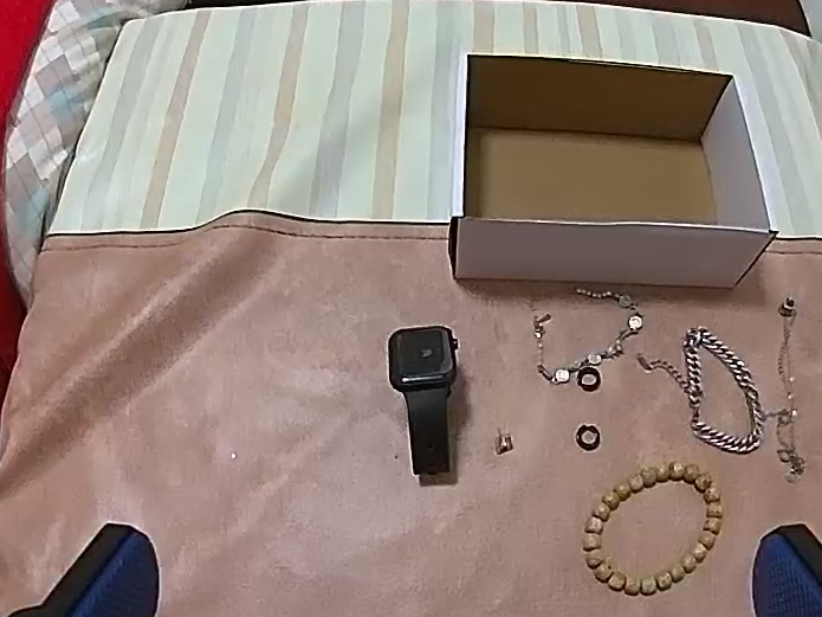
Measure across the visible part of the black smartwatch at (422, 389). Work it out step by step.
Actual size ≈ 7.7 cm
Edge pixels: (420, 327), (427, 475)
Apparent size = √((427 - 420)² + (475 - 327)²) = 148 px
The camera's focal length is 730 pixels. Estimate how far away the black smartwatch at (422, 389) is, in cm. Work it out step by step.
Distance = focal length · actual size / apparent size = 730 · 7.7 / 148 = 38.0 cm
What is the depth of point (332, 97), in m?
0.487
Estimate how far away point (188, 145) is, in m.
0.477
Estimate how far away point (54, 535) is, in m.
0.362
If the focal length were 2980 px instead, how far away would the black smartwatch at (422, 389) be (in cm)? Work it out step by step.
Distance = focal length · actual size / apparent size = 2980 · 7.7 / 148 = 155.0 cm
